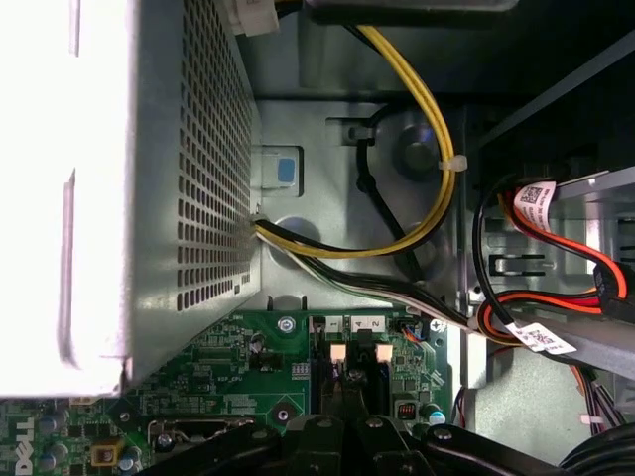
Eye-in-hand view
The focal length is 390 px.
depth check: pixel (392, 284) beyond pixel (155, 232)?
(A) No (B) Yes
B
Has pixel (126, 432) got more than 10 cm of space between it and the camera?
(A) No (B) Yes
B
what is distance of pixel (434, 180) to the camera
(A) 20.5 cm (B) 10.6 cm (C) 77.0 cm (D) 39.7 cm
A
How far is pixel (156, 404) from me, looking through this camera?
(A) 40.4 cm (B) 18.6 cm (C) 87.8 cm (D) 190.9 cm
B
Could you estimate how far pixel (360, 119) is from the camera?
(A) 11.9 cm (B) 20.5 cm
B
